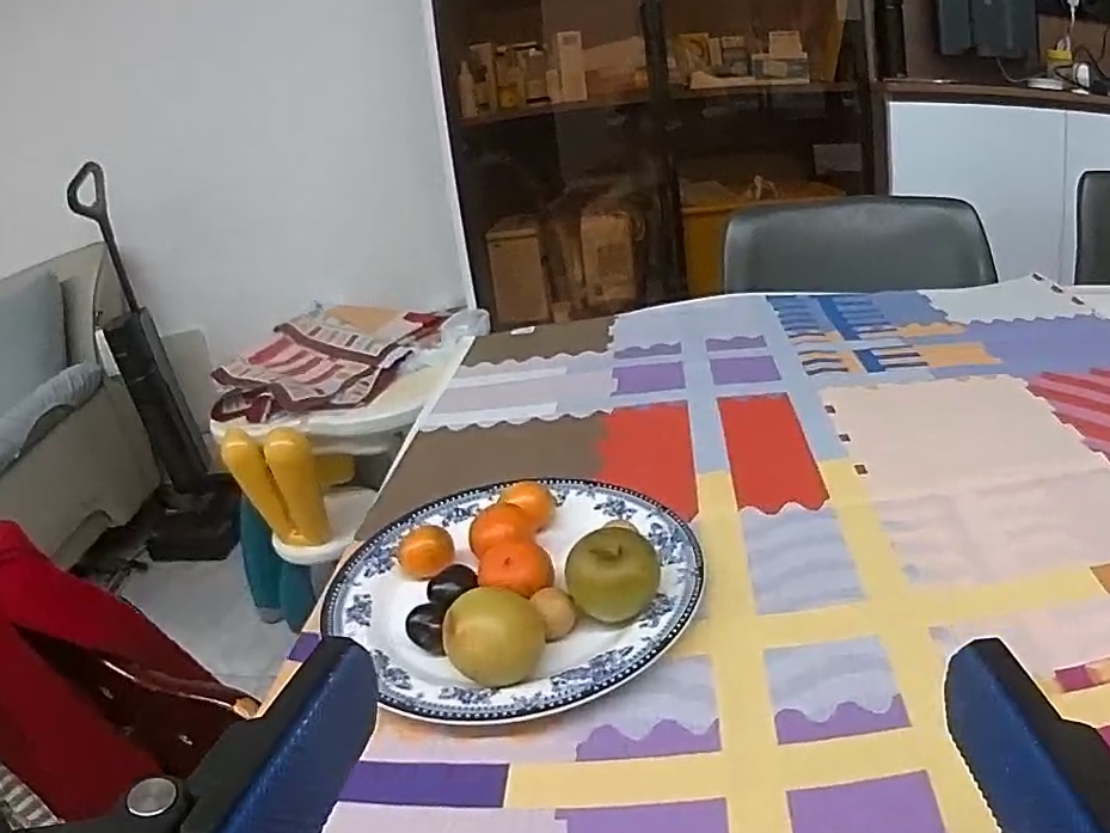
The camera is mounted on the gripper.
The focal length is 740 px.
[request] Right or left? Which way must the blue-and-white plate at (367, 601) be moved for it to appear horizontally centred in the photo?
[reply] Right.
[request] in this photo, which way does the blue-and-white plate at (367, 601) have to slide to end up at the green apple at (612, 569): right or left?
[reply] Right.
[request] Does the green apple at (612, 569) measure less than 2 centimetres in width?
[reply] No.
